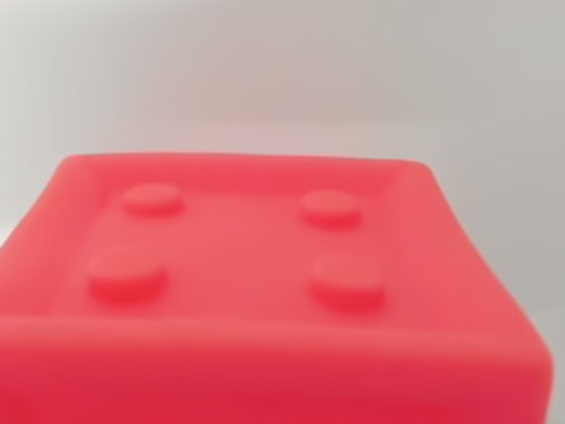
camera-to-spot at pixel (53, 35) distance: 13.9 centimetres
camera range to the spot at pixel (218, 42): 14.0 centimetres
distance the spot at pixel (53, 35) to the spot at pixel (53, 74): 0.7 centimetres
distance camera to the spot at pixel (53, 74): 14.1 centimetres
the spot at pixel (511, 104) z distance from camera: 14.6 centimetres
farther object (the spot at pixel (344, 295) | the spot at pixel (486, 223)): the spot at pixel (486, 223)
